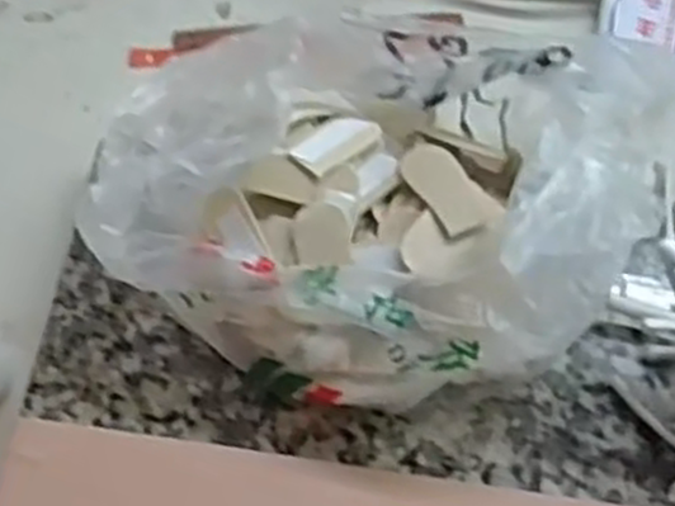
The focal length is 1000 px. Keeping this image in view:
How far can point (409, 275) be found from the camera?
0.315m

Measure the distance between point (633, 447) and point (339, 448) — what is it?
0.319ft

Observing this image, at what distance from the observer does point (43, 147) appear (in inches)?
16.57

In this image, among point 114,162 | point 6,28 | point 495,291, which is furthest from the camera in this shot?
point 6,28

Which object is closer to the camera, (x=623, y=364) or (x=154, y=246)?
(x=154, y=246)

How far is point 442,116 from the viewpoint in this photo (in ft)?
1.252

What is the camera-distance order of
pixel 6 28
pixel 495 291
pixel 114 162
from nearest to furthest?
1. pixel 495 291
2. pixel 114 162
3. pixel 6 28

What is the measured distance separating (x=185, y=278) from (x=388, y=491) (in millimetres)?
95

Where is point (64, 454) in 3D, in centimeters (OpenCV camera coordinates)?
(-9.0, 6.6, 32.3)

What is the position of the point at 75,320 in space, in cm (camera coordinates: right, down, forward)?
(-9.4, 2.4, 35.1)

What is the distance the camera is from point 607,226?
30.4cm

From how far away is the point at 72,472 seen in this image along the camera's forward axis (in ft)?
1.056

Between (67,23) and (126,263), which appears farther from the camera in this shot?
(67,23)

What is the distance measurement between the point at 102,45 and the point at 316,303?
201 mm

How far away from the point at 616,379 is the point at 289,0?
0.227 m

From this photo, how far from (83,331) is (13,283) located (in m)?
0.058

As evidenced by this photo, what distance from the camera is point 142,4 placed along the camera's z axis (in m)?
0.459

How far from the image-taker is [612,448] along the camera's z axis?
0.341 metres

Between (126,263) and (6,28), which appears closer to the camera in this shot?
(126,263)

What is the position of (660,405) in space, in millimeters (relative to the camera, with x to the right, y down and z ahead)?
(106, 50, 341)

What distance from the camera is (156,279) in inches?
12.47

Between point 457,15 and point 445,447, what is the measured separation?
0.216m

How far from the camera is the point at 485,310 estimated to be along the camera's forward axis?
0.301 m
